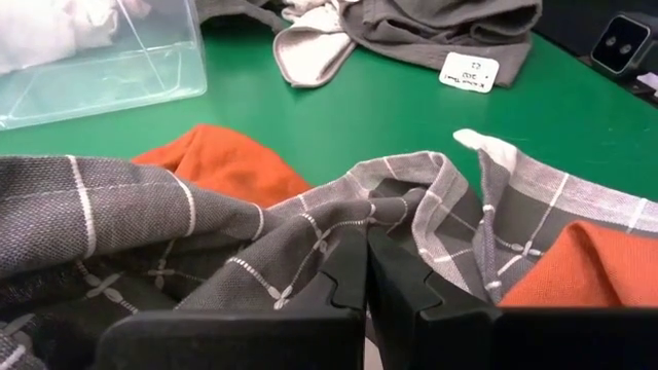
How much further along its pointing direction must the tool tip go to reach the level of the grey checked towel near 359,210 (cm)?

4.6 cm.

